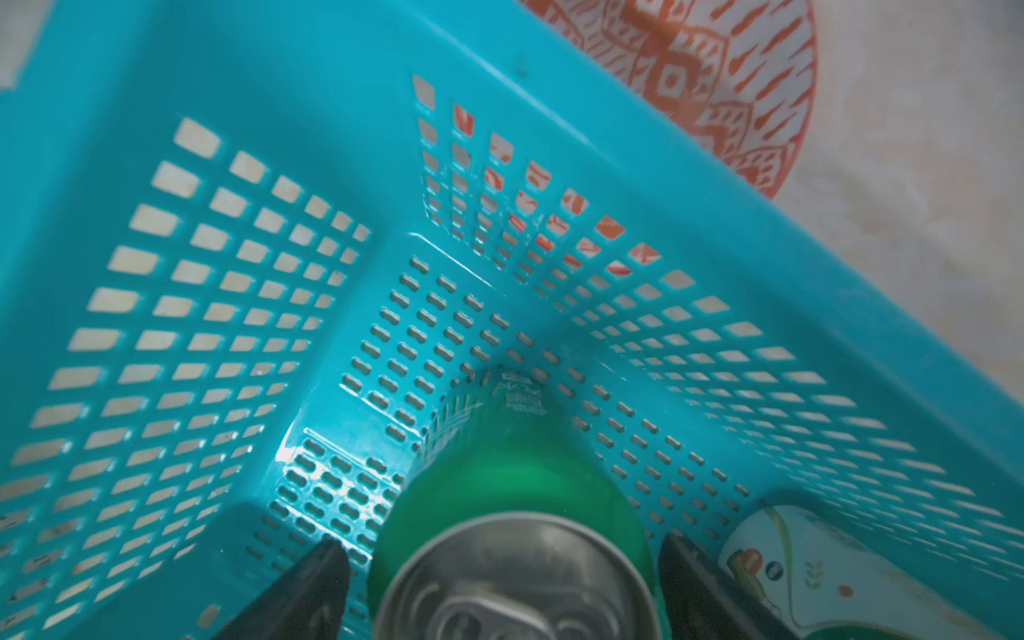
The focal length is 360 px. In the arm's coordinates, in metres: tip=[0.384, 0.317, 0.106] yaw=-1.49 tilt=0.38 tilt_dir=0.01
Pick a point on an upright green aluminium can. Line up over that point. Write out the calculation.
Upright green aluminium can: at (516, 481)
Going straight down, the gripper lands at: (507, 542)
Error right in the image ≈ 0.001 m
Error up in the image ≈ 0.025 m
Image right, in the arm's axes = (cos(yaw), sin(yaw)) = (cos(-1.49), sin(-1.49)) = (0.081, -0.997)
Image up, in the arm's axes = (-sin(yaw), cos(yaw)) = (0.997, 0.081)
Move = error right · image right + error up · image up = 0.001 · (0.081, -0.997) + 0.025 · (0.997, 0.081) = (0.025, 0.001) m
New position = tip + move = (0.384, 0.317) + (0.025, 0.001) = (0.409, 0.318) m
Distance to move = √(0.025² + 0.001²) = 0.025 m
Lined up to begin with (within 0.02 m)? 0.025 ≥ 0.02, so no
